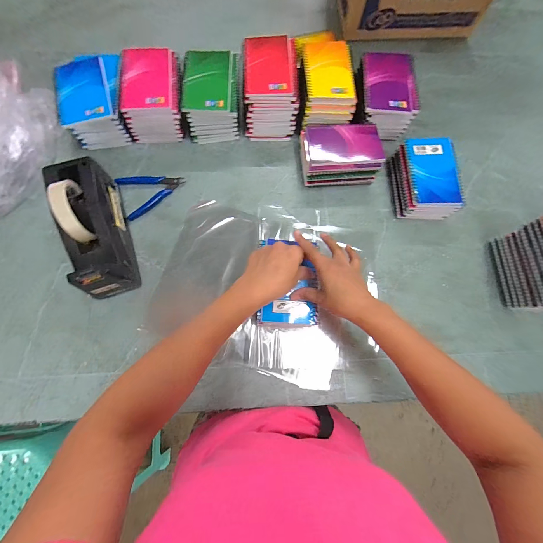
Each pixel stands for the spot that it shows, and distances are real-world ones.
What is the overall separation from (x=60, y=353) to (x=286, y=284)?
385 mm

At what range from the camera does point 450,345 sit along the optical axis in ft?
1.486

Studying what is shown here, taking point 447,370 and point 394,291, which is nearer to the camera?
point 447,370

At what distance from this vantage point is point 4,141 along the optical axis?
443mm

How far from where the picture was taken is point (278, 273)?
1.076ft

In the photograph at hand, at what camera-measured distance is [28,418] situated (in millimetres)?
406

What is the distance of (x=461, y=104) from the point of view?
573 mm

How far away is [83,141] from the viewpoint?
0.503 m

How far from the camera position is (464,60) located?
2.047 feet

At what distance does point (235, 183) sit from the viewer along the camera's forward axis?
517 millimetres

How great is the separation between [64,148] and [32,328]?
1.154 feet

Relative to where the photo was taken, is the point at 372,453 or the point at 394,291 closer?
the point at 394,291

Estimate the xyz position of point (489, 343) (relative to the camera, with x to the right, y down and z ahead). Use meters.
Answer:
(0.376, 0.125, 0.458)

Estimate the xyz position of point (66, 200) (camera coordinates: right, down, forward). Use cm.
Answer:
(-28.1, -9.7, 36.4)

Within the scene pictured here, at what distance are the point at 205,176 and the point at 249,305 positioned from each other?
0.321 meters

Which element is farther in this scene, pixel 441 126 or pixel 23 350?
pixel 441 126

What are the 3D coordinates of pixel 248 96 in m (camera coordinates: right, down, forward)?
(-0.040, -0.306, 0.465)

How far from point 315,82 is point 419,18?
36.4 cm

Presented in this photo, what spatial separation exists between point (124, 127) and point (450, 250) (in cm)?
64.3

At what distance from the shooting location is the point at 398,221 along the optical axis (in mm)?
504

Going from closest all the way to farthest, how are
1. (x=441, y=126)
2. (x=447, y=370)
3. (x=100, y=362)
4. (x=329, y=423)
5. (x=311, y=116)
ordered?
1. (x=447, y=370)
2. (x=329, y=423)
3. (x=100, y=362)
4. (x=311, y=116)
5. (x=441, y=126)

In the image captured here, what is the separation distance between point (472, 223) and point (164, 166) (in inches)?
23.67

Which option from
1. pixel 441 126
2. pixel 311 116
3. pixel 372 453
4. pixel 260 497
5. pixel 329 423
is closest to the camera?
pixel 260 497
